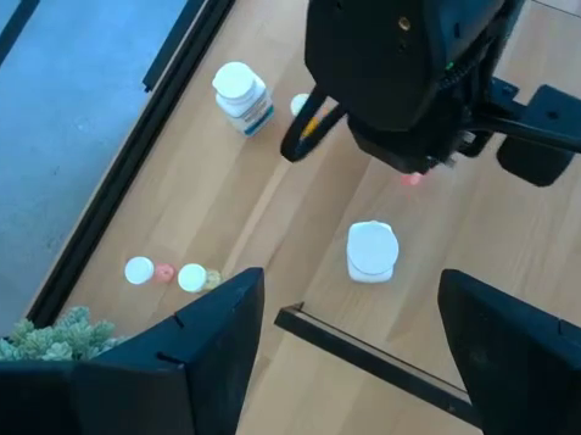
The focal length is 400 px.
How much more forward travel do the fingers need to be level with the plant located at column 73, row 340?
The plant located at column 73, row 340: 7.1 inches.
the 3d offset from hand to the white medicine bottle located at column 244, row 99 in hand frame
3.3 inches to the left, 1.5 inches up and 12.5 inches forward in the gripper frame.
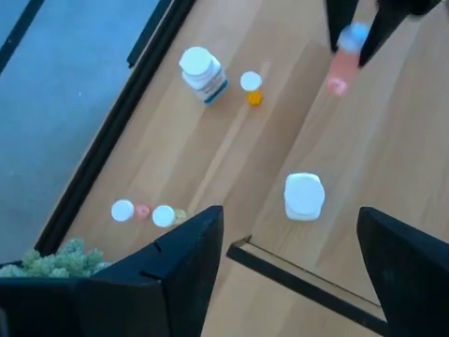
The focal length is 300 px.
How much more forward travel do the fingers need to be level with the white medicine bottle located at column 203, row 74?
The white medicine bottle located at column 203, row 74: 12.0 inches.
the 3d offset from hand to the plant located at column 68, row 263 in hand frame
8.8 inches to the left, 5.9 inches down and 6.9 inches forward in the gripper frame.
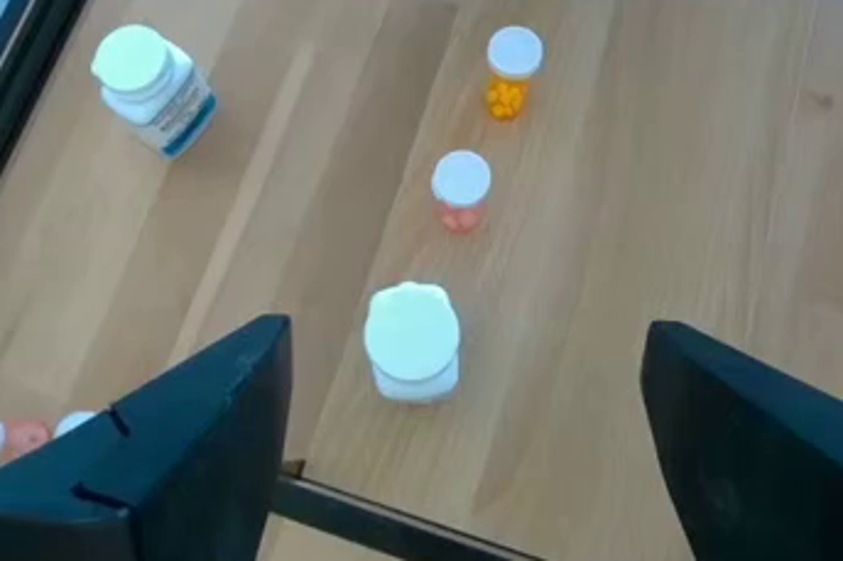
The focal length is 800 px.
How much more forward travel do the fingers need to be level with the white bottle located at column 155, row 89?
The white bottle located at column 155, row 89: 13.0 inches.
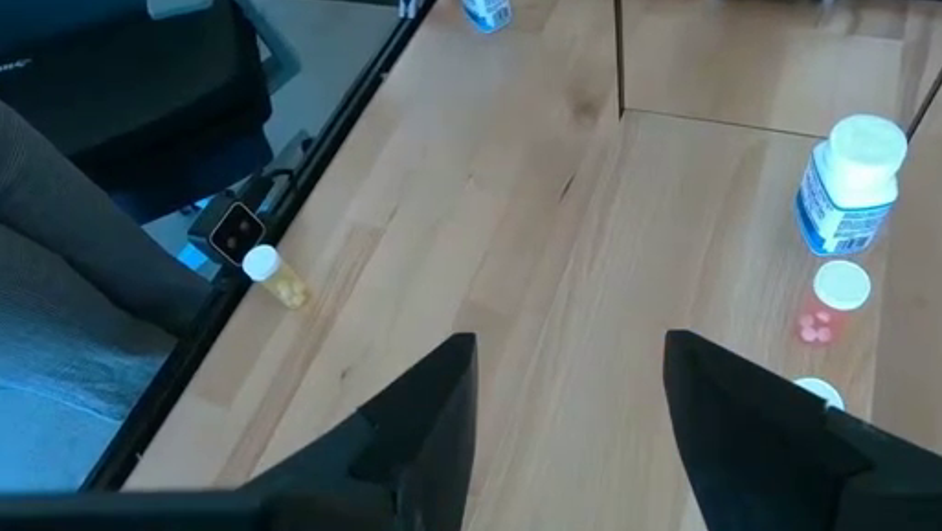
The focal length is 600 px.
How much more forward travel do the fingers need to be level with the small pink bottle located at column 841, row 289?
The small pink bottle located at column 841, row 289: 7.5 inches.
